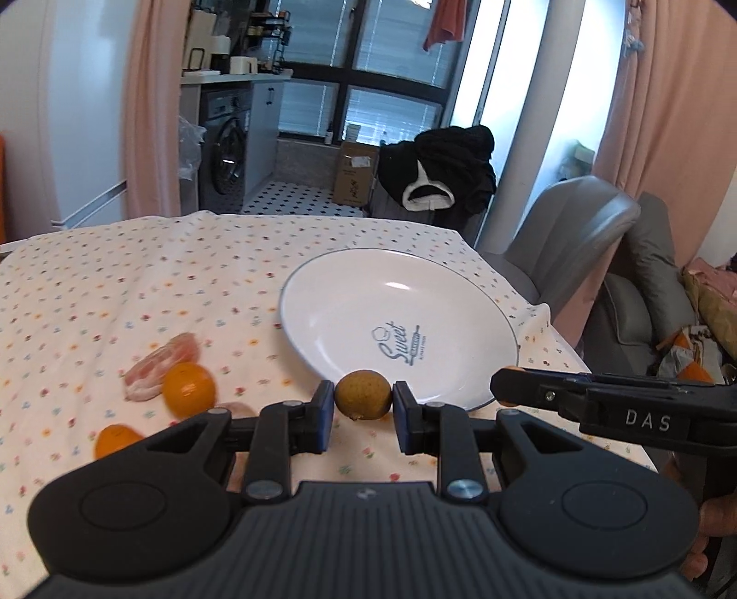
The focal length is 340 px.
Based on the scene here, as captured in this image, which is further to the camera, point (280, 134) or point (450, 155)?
point (280, 134)

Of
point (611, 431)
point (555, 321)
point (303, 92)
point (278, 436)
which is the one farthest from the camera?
point (303, 92)

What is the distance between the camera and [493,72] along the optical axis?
143.5cm

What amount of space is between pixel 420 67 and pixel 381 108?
0.468 meters

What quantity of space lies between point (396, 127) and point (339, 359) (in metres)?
2.663

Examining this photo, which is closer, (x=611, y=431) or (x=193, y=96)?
(x=611, y=431)

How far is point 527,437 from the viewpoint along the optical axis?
0.249ft

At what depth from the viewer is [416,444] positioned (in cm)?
10.1

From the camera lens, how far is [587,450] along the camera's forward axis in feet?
0.209

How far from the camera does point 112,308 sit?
26.1 cm

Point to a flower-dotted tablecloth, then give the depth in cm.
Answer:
(115, 277), 29.6 cm

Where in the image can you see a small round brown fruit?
(363, 394)

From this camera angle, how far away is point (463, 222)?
3.836ft

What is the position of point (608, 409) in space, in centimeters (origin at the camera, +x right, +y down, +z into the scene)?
(9.6, 4.0, 10.6)

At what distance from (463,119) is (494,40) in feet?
2.238

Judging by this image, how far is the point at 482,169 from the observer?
1083mm

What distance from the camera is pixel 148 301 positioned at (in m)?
0.277

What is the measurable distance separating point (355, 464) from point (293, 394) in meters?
0.069

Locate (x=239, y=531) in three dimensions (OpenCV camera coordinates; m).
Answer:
(-0.021, 0.038, 0.046)

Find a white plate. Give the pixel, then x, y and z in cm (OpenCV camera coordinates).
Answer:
(323, 295), at (-3.8, -1.1, 30.8)
